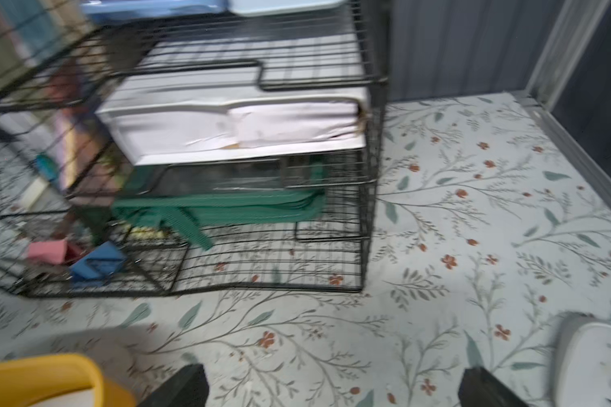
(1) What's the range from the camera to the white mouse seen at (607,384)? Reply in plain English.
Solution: Relative to the camera, the white mouse seen at (607,384) sits at a depth of 0.206 m.
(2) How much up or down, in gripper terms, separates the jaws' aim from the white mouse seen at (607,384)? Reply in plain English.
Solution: In the wrist view, the vertical jog that puts the tool tip in line with the white mouse seen at (607,384) is 0.105 m down.
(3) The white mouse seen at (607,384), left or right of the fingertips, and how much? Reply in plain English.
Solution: The side-to-side move that centers the gripper on the white mouse seen at (607,384) is 0.205 m right.
